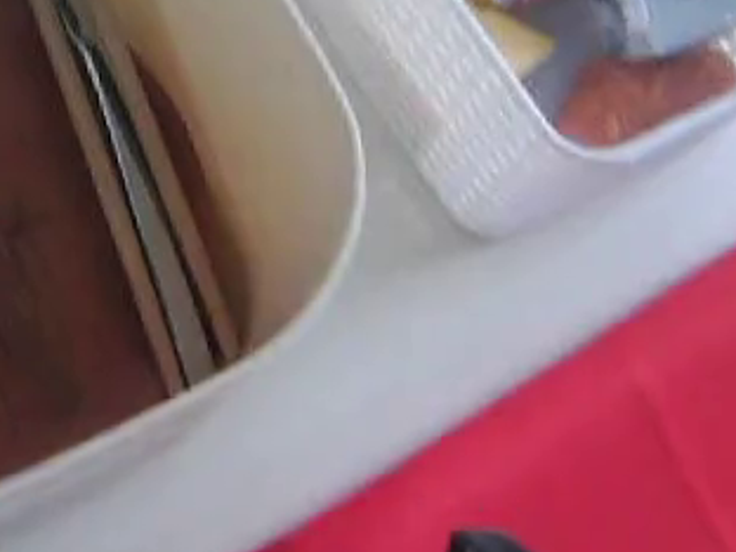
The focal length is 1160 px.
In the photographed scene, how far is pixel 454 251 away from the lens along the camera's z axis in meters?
0.412

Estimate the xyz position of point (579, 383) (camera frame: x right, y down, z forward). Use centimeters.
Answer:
(7.0, 3.6, 40.3)

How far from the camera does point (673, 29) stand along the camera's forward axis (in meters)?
0.408

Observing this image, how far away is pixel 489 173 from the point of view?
1.223 ft

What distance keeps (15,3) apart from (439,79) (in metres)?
0.134

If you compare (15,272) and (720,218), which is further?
(720,218)

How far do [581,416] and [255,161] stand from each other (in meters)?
0.162

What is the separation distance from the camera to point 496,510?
0.381 m

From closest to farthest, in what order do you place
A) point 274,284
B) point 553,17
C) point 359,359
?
point 274,284 < point 359,359 < point 553,17

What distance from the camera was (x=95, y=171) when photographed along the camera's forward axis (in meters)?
0.308

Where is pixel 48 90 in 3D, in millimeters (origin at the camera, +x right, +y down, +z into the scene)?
(-88, -51, 313)

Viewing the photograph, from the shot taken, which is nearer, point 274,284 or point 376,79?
point 274,284

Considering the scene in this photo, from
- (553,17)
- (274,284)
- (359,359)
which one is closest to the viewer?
(274,284)

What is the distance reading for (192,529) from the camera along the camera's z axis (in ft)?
1.161

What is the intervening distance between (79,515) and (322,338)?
0.099 metres

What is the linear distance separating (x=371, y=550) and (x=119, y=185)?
14.3 centimetres

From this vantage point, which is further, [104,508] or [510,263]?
[510,263]

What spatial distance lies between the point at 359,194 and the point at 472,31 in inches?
4.43

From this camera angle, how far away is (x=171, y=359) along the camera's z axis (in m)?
0.282

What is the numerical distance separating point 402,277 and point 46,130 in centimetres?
14.0

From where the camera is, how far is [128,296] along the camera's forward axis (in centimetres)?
30.5

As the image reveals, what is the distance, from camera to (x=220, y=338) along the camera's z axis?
29.3 cm

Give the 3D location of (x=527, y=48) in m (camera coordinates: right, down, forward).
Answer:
(0.053, -0.077, 0.410)
